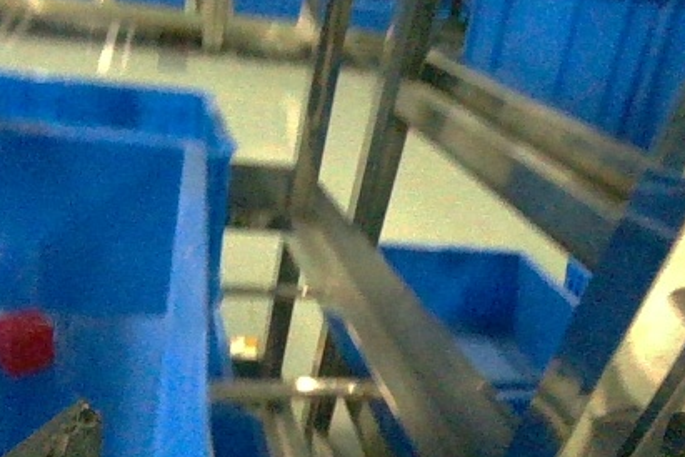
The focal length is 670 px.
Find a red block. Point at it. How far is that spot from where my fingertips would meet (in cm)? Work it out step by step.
Where the fingertips would meet: at (381, 432), depth ~ 10.1 cm
Red block: at (22, 334), depth ~ 51.9 cm
Forward = object depth - fingertip depth = 51.9 - 10.1 = 41.8 cm
Right of the fingertips ~ -24.1 cm
Down from the fingertips ~ 1.9 cm
Distance = sqrt(forward**2 + right**2 + down**2) = sqrt(41.8**2 + (-24.1)**2 + 1.9**2) = 48.3 cm
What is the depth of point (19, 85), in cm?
91.9
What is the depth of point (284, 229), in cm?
102.6
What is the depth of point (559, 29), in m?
0.805
